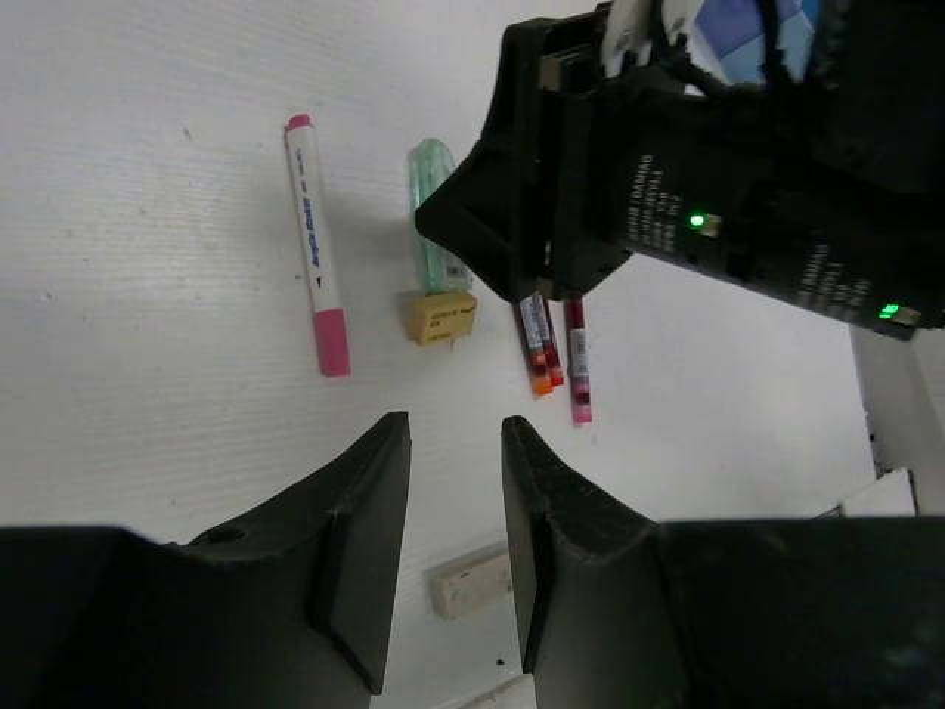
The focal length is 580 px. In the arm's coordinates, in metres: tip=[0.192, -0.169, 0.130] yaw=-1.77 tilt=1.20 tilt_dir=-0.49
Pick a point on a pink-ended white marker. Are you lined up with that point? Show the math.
Pink-ended white marker: at (300, 133)
Where the gripper would land if lowered vertically: (287, 451)
Error right in the image: about -0.009 m (measured in the arm's xy plane; from this camera angle, the point appears right of the landing spot)
Error up in the image: about 0.143 m
Image right, in the arm's axes = (cos(yaw), sin(yaw)) = (cos(-1.77), sin(-1.77)) = (-0.198, -0.980)
Image up, in the arm's axes = (-sin(yaw), cos(yaw)) = (0.980, -0.198)
Move = error right * image right + error up * image up = -0.009 * (-0.198, -0.980) + 0.143 * (0.980, -0.198) = (0.142, -0.019) m
Target = tip + move = (0.192, -0.169) + (0.142, -0.019) = (0.334, -0.188) m
Distance to move = sqrt(0.142^2 + (-0.019)^2) = 0.143 m
Lined up (within 0.02 m)? 0.143 >= 0.02, so no
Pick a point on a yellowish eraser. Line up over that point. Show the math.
Yellowish eraser: at (440, 318)
Where the gripper would land if lowered vertically: (287, 451)
Error right in the image: about 0.065 m
Error up in the image: about 0.066 m
Image right, in the arm's axes = (cos(yaw), sin(yaw)) = (cos(-1.77), sin(-1.77)) = (-0.198, -0.980)
Image up, in the arm's axes = (-sin(yaw), cos(yaw)) = (0.980, -0.198)
Move = error right * image right + error up * image up = 0.065 * (-0.198, -0.980) + 0.066 * (0.980, -0.198) = (0.052, -0.077) m
Target = tip + move = (0.192, -0.169) + (0.052, -0.077) = (0.244, -0.246) m
Distance to move = sqrt(0.052^2 + (-0.077)^2) = 0.093 m
Lined up before the move (within 0.02 m)? 0.093 >= 0.02, so no
